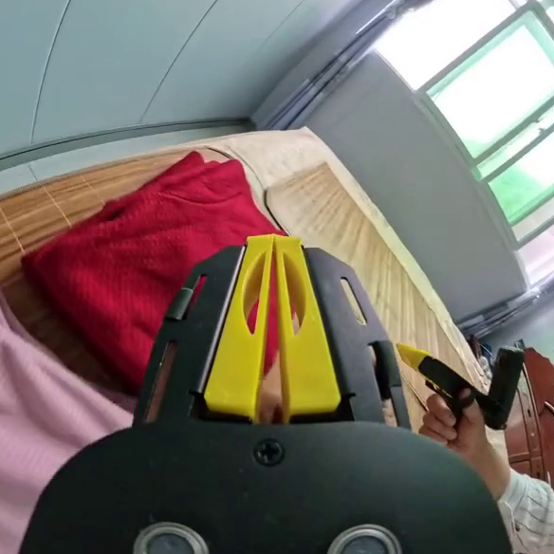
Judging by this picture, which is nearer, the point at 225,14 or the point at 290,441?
the point at 290,441

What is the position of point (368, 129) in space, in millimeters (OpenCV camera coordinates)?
(819, -1266, 2028)

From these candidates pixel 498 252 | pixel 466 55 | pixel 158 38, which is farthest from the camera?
pixel 498 252

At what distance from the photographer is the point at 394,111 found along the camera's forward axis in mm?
1872

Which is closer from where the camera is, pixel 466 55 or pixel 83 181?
pixel 83 181

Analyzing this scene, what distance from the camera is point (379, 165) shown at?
214.0 centimetres

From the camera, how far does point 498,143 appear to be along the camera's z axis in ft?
5.441

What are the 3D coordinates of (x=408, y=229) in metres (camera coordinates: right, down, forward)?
(1.226, -0.419, 2.287)

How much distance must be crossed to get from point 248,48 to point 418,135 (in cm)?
155.1

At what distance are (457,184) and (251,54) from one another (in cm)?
199.9

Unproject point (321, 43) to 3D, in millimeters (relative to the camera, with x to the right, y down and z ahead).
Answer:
(413, -2017, 1742)

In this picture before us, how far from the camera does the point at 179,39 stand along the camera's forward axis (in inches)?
38.94

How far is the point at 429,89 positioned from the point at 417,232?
4.244 ft

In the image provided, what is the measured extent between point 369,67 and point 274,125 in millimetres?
1035

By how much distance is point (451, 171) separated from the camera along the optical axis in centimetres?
191.0

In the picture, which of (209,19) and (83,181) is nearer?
(83,181)

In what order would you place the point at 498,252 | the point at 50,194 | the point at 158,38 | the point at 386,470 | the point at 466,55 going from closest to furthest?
the point at 386,470 → the point at 50,194 → the point at 158,38 → the point at 466,55 → the point at 498,252

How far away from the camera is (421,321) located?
1.237 m

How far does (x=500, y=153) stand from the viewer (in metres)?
1.692

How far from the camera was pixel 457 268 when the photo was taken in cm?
225.5

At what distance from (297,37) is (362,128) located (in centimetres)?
96.2

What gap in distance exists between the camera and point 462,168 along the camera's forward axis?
1.858 metres

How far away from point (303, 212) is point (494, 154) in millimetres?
2200
